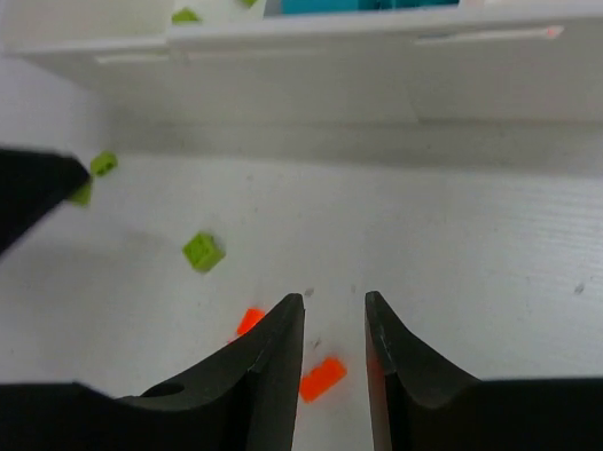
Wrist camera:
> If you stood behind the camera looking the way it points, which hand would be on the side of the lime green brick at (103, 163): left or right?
left
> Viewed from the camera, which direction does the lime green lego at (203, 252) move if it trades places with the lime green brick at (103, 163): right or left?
left
